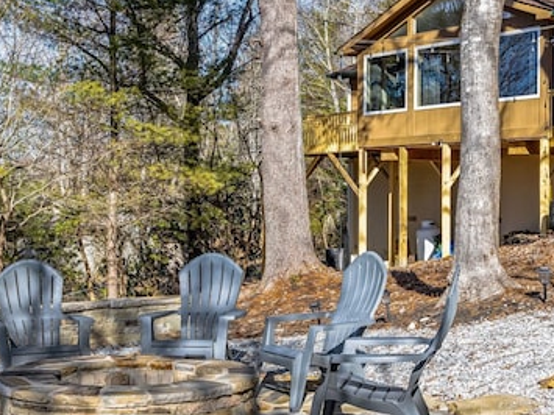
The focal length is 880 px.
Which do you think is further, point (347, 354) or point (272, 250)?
point (272, 250)

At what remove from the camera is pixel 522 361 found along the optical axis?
17.8 ft

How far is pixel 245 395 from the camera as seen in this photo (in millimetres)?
4352

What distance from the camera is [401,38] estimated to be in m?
16.3

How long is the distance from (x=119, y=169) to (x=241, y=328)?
4939 mm

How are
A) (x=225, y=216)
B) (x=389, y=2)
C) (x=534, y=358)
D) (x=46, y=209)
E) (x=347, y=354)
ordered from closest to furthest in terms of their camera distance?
(x=347, y=354)
(x=534, y=358)
(x=46, y=209)
(x=225, y=216)
(x=389, y=2)

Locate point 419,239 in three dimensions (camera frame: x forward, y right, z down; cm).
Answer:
(1689, 269, 61)

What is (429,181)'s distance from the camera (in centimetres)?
1836

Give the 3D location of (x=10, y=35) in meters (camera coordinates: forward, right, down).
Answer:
(13.26, -4.04, -2.61)

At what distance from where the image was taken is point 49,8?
1307 cm

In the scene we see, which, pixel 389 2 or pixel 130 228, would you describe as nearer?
pixel 130 228

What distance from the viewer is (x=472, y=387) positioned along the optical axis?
200 inches

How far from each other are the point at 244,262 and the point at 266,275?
21.1ft

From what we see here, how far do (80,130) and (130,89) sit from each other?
113cm

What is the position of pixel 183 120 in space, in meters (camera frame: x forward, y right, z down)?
(13.50, -1.44, -1.33)

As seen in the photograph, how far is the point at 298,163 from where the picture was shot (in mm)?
10043

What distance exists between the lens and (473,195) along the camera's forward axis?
768 centimetres

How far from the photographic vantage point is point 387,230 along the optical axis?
1889 cm

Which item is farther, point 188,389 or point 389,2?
point 389,2

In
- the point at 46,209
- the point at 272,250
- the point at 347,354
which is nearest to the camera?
the point at 347,354

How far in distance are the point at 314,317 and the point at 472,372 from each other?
43.7 inches

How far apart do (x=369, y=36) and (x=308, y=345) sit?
12995 mm

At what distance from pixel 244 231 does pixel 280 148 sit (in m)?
6.44
